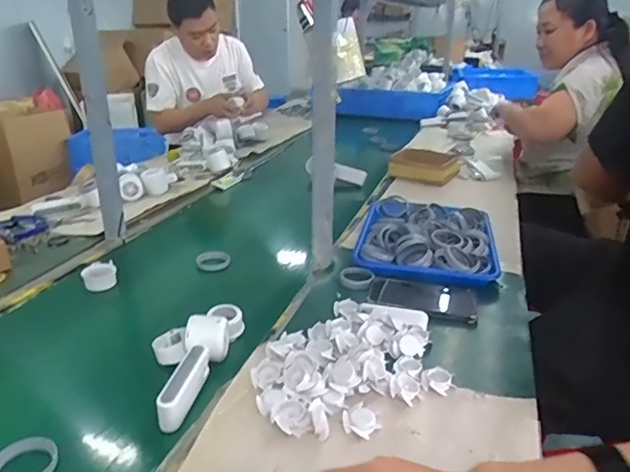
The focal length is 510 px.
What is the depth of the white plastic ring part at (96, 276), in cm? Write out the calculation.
Edges: (80, 275), (116, 275)
True size ≈ 6.1 cm
Size in the image = 116 − 80 = 36 px
Distance = focal length × true size ÷ size in the image = 510 × 6.1 ÷ 36 = 86.4 cm
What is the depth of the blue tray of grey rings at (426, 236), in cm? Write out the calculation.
Edges: (353, 251), (501, 271)
True size ≈ 28.3 cm
Size in the image = √((501 − 353)² + (271 − 251)²) = 149 px
Distance = focal length × true size ÷ size in the image = 510 × 28.3 ÷ 149 = 96.9 cm
